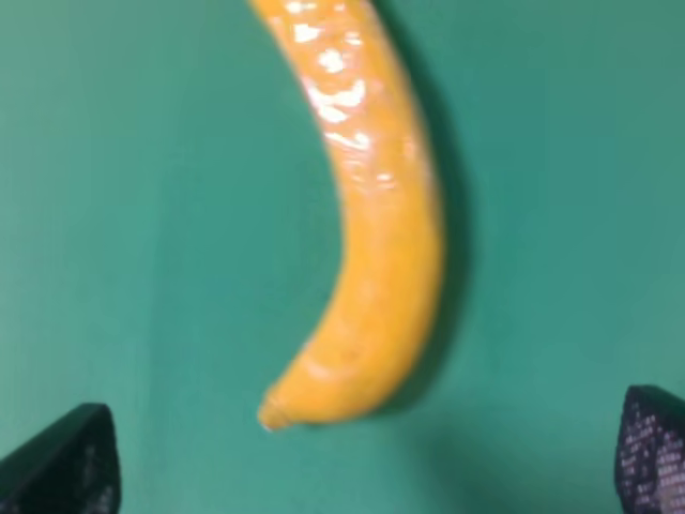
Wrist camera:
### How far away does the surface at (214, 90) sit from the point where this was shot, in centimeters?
24.9cm

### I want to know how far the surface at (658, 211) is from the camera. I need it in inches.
9.4in

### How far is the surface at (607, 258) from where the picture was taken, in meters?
0.241m

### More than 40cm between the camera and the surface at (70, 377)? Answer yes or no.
no

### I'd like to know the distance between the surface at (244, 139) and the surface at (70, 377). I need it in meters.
0.118m

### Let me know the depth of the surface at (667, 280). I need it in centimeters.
23.9cm

